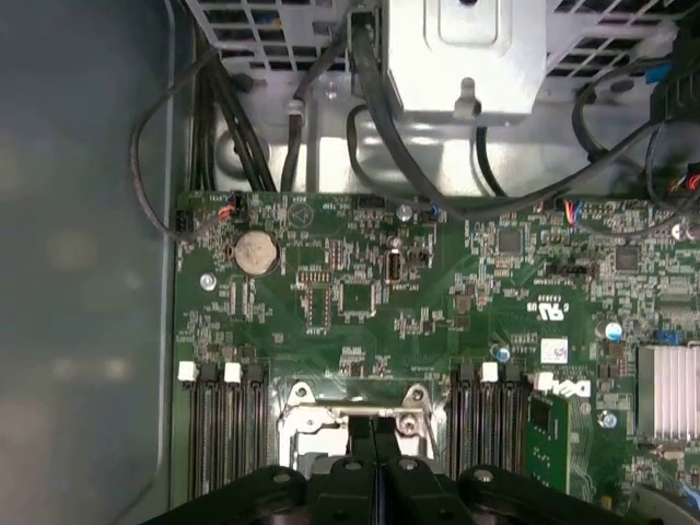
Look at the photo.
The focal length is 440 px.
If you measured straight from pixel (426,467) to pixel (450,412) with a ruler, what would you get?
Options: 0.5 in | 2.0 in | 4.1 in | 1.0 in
4.1 in

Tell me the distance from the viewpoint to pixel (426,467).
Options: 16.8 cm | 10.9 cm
10.9 cm

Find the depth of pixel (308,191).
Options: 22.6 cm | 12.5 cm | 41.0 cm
22.6 cm

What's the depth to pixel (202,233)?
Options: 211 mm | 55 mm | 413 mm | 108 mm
211 mm

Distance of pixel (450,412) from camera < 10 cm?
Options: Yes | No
No

